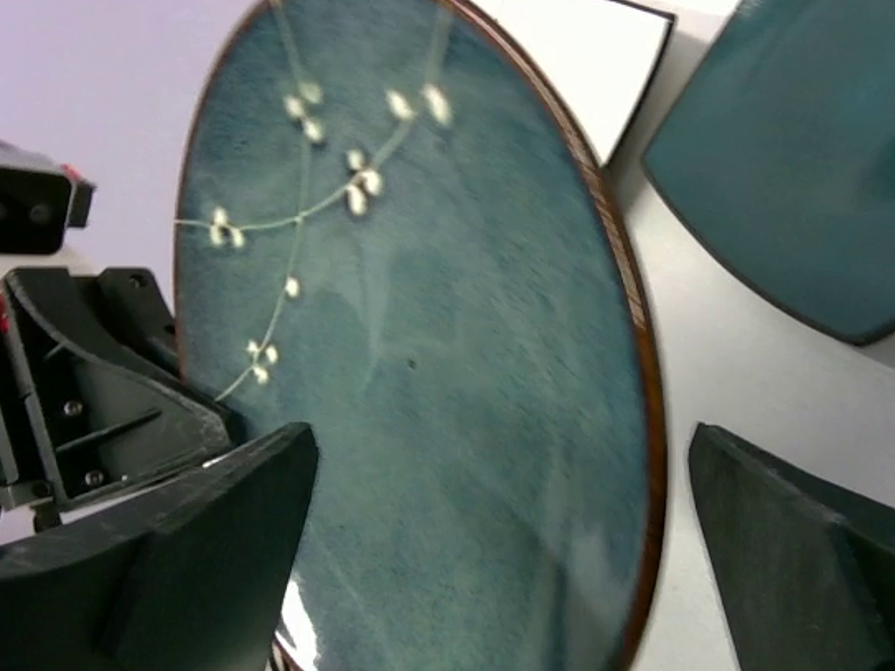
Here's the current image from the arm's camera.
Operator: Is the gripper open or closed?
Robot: The gripper is open.
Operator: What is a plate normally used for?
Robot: It is normally used for serving food.
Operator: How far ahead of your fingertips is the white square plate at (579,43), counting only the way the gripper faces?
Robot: Around 13 inches
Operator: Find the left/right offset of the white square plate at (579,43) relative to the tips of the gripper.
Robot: Right 2 inches
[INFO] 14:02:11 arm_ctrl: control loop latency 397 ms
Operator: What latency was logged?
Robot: The logged control loop latency was 397 ms.
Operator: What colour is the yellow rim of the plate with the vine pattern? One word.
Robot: Brown
